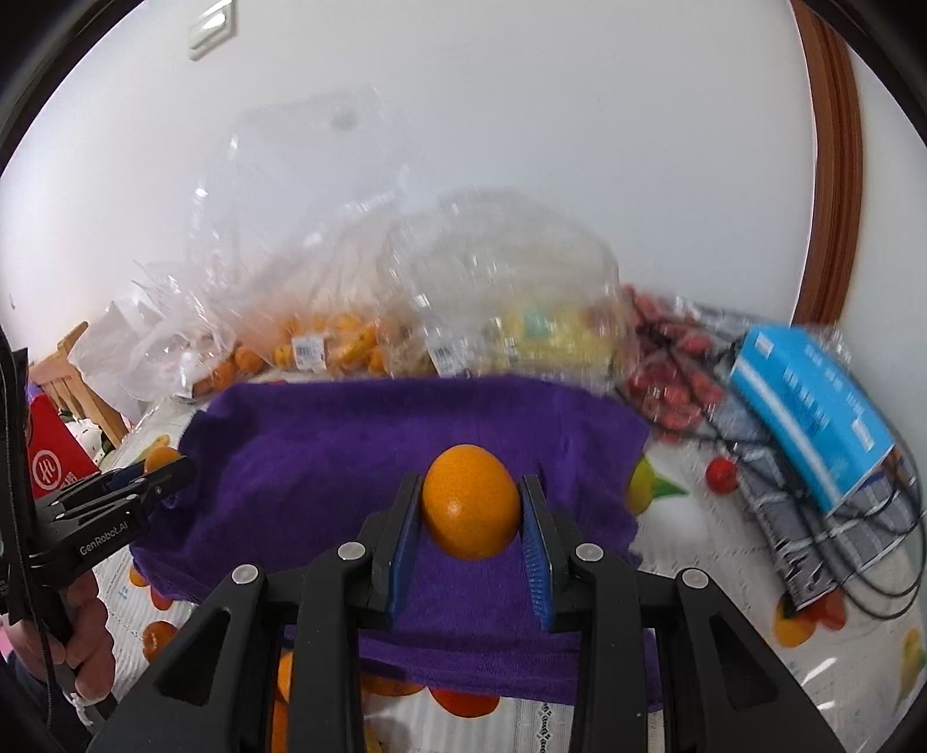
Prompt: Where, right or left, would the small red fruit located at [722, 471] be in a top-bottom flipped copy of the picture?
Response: Right

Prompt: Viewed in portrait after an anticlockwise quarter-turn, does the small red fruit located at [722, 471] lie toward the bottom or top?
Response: Top

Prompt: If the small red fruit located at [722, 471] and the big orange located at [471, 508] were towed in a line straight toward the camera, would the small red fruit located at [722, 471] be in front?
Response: No

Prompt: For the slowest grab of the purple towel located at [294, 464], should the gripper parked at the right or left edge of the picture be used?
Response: Right

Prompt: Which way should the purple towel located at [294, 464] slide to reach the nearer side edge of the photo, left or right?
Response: Left

